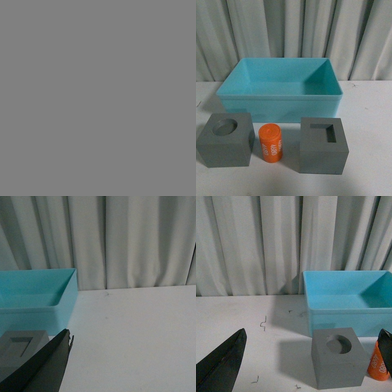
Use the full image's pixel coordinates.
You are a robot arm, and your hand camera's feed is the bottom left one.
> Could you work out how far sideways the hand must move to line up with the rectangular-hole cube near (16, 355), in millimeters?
Maybe 202 mm to the left.
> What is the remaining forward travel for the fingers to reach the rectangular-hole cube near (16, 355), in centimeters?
13.9 cm or so.
